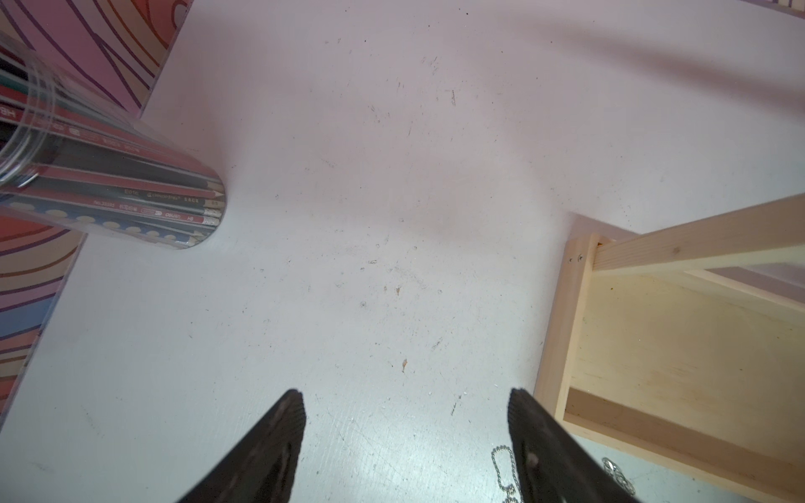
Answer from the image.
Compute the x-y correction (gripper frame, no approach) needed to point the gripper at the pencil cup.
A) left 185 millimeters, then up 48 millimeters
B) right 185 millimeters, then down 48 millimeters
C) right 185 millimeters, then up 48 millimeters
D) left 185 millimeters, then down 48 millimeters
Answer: A
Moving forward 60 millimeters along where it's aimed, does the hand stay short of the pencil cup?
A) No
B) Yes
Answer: B
